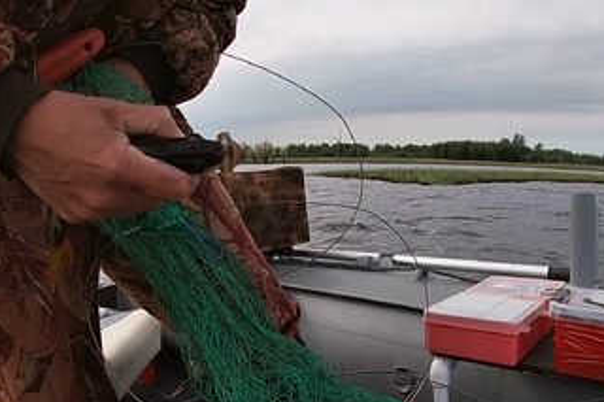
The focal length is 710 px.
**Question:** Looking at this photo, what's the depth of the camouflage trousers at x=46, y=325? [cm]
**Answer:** 112.8

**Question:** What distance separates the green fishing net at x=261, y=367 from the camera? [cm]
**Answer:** 117.0

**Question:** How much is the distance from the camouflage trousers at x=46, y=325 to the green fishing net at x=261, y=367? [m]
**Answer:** 0.348

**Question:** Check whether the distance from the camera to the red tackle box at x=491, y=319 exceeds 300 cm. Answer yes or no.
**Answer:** No.

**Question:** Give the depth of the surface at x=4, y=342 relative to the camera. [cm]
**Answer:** 108.8

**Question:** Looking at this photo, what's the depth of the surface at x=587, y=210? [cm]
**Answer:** 142.7

